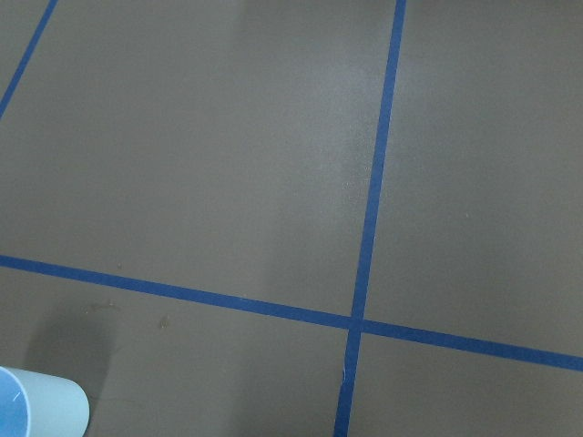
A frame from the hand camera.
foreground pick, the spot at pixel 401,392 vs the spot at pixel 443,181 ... spot at pixel 401,392
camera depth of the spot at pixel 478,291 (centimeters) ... 32.5
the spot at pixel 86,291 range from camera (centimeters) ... 36.2
